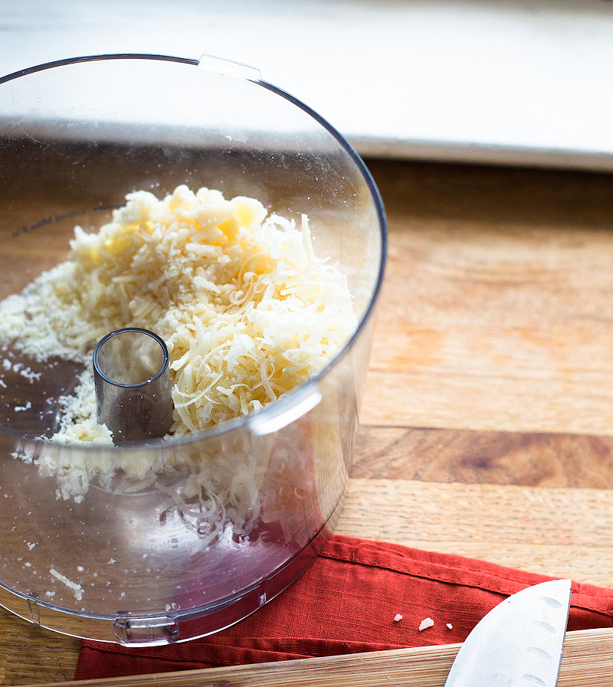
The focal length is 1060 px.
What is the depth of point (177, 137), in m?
0.677
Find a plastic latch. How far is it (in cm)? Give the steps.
Location: (145, 629)
Edges: (113, 629), (178, 630)
Size in pixels = sqrt((178 - 113)^2 + (630 - 629)^2) = 65 px
Real size: about 3.4 cm
Distance = focal length * real size / size in pixels = 1060 * 3.4 / 65 = 55.4 cm
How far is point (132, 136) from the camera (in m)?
0.679
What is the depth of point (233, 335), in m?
0.582
